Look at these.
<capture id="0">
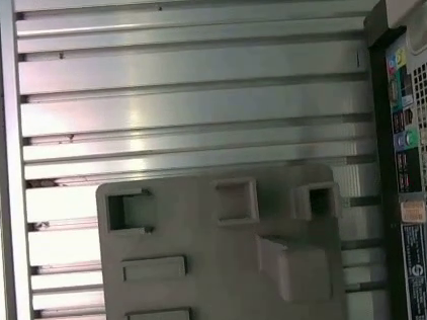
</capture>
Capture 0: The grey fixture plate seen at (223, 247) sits 35.6 centimetres from the camera.
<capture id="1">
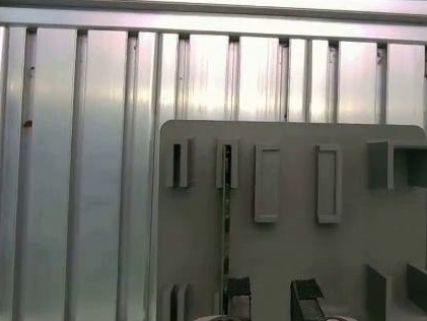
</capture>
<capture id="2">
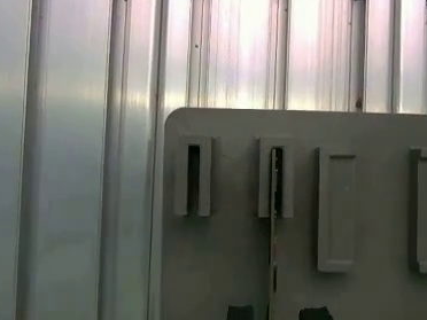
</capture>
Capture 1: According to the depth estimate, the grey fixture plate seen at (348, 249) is 30.4 centimetres from the camera.
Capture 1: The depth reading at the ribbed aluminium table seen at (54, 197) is 32.2 centimetres.
